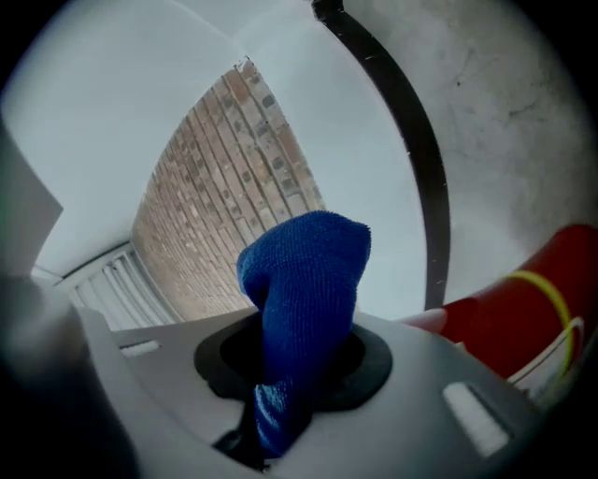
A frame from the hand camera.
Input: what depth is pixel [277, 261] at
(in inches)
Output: 3
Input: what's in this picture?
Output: A fisheye view of a blue cloth at a dark opening in a grey surface, with a brick wall section behind and a red object with a yellow band at the right.
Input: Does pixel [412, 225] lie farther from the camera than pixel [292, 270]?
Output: Yes
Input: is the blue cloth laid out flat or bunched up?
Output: bunched up
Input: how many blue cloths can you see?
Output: just one
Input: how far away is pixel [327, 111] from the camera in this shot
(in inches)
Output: 11
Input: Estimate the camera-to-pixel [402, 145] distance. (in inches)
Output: 10
